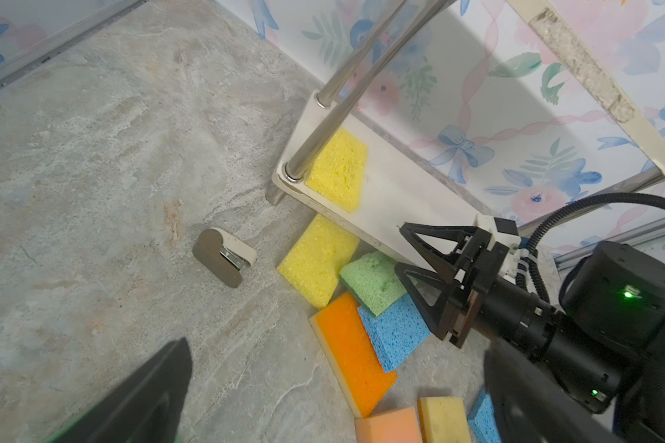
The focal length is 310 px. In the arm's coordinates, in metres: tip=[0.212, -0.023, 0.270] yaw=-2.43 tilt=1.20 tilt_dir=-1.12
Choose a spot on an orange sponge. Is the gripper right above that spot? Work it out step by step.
Orange sponge: at (339, 328)
Spot straight below the gripper: (168, 408)
Gap right in the image ≈ 0.165 m
Gap up in the image ≈ 0.077 m
Image right, in the arm's axes = (cos(yaw), sin(yaw)) = (cos(-2.43), sin(-2.43)) = (-0.757, -0.653)
Image up, in the arm's axes = (-sin(yaw), cos(yaw)) = (0.653, -0.757)
Move = gap right × image right + gap up × image up = 0.165 × (-0.757, -0.653) + 0.077 × (0.653, -0.757) = (-0.075, -0.166) m
New position = tip + move = (0.212, -0.023) + (-0.075, -0.166) = (0.137, -0.189) m
Distance to move = √((-0.075)² + (-0.166)²) = 0.182 m
Lined up (within 0.02 m)? 0.182 ≥ 0.02, so no
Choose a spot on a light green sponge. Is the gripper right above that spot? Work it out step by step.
Light green sponge: at (369, 277)
Spot straight below the gripper: (168, 408)
Gap right in the image ≈ 0.199 m
Gap up in the image ≈ 0.136 m
Image right, in the arm's axes = (cos(yaw), sin(yaw)) = (cos(-2.43), sin(-2.43)) = (-0.757, -0.653)
Image up, in the arm's axes = (-sin(yaw), cos(yaw)) = (0.653, -0.757)
Move = gap right × image right + gap up × image up = 0.199 × (-0.757, -0.653) + 0.136 × (0.653, -0.757) = (-0.062, -0.233) m
New position = tip + move = (0.212, -0.023) + (-0.062, -0.233) = (0.150, -0.256) m
Distance to move = √((-0.062)² + (-0.233)²) = 0.241 m
Lined up (within 0.02 m)? 0.241 ≥ 0.02, so no
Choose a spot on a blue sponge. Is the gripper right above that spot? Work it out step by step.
Blue sponge: at (396, 331)
Spot straight below the gripper: (168, 408)
Gap right in the image ≈ 0.249 m
Gap up in the image ≈ 0.080 m
Image right, in the arm's axes = (cos(yaw), sin(yaw)) = (cos(-2.43), sin(-2.43)) = (-0.757, -0.653)
Image up, in the arm's axes = (-sin(yaw), cos(yaw)) = (0.653, -0.757)
Move = gap right × image right + gap up × image up = 0.249 × (-0.757, -0.653) + 0.080 × (0.653, -0.757) = (-0.136, -0.223) m
New position = tip + move = (0.212, -0.023) + (-0.136, -0.223) = (0.076, -0.246) m
Distance to move = √((-0.136)² + (-0.223)²) = 0.261 m
Lined up (within 0.02 m)? 0.261 ≥ 0.02, so no
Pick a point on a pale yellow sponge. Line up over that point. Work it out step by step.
Pale yellow sponge: at (335, 176)
Spot straight below the gripper: (168, 408)
Gap right in the image ≈ 0.121 m
Gap up in the image ≈ 0.235 m
Image right, in the arm's axes = (cos(yaw), sin(yaw)) = (cos(-2.43), sin(-2.43)) = (-0.757, -0.653)
Image up, in the arm's axes = (-sin(yaw), cos(yaw)) = (0.653, -0.757)
Move = gap right × image right + gap up × image up = 0.121 × (-0.757, -0.653) + 0.235 × (0.653, -0.757) = (0.062, -0.257) m
New position = tip + move = (0.212, -0.023) + (0.062, -0.257) = (0.274, -0.280) m
Distance to move = √(0.062² + (-0.257)²) = 0.264 m
Lined up before moving (within 0.02 m)? 0.264 ≥ 0.02, so no
